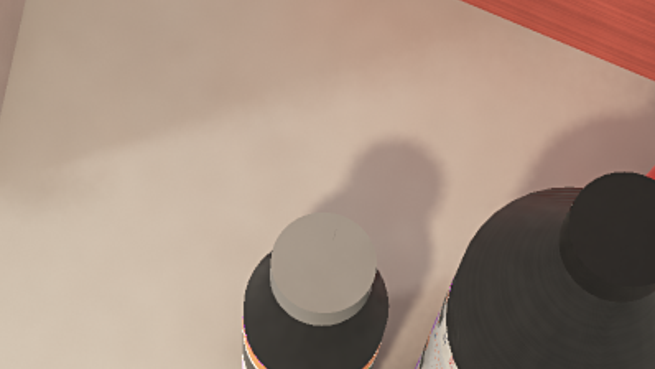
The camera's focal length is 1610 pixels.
Comparing how far the bottle @ column 552, row 340 and the point at column 644, row 14 are from the camera, the farther is the point at column 644, row 14.
The image puts the point at column 644, row 42 at a depth of 61.7 cm.
The distance between the lens and the point at column 619, row 10 is 60.4 cm.
The Euclidean distance from the point at column 644, row 14 to the bottle @ column 552, row 340 measures 21.4 cm.
Between the point at column 186, row 361 and the point at column 609, row 313, the one that lies farther from the camera is the point at column 186, row 361.
